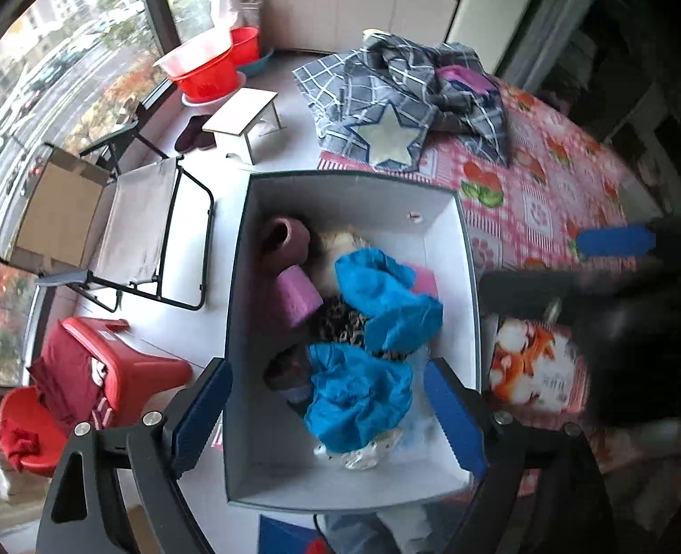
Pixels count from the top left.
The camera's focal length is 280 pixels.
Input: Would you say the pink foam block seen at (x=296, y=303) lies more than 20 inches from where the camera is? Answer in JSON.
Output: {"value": false}
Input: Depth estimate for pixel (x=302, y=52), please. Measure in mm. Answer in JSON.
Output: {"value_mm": 1280}
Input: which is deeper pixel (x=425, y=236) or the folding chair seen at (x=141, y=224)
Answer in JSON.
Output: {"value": "folding chair seen at (x=141, y=224)"}
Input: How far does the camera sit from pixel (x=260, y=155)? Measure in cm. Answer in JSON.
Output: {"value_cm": 99.8}
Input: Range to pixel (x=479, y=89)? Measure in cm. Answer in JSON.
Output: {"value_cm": 35.1}
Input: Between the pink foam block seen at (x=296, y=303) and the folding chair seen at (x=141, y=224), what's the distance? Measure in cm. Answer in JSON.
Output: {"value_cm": 67.7}
